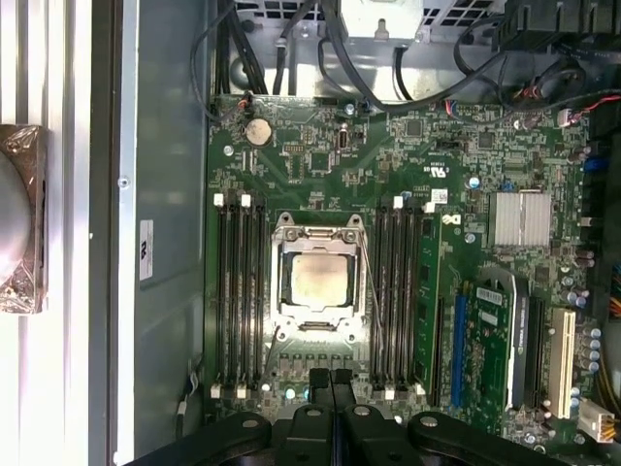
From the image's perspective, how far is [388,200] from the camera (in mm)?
289

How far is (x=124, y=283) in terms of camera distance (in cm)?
15.7

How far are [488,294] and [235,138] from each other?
22.0cm

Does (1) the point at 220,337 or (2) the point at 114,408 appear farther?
(1) the point at 220,337

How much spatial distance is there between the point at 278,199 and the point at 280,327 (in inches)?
4.00

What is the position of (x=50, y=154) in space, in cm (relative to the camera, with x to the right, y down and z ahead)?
(-21.9, -7.0, 32.4)

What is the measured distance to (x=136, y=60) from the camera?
154 millimetres

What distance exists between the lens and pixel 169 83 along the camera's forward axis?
0.22 meters

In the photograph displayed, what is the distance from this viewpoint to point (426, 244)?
11.44 inches

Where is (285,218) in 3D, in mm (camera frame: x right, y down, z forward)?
(-18, -15, 308)

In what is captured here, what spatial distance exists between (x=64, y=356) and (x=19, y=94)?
0.23 metres

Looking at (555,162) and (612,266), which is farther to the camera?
(555,162)

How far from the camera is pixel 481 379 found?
0.27m

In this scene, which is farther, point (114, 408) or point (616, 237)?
point (616, 237)

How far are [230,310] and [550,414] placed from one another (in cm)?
27.3

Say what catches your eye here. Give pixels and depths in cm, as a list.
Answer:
- board (437, 165): 30.6 cm
- cover (317, 236): 30.2 cm

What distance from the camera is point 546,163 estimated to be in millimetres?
308

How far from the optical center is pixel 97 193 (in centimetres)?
15.5
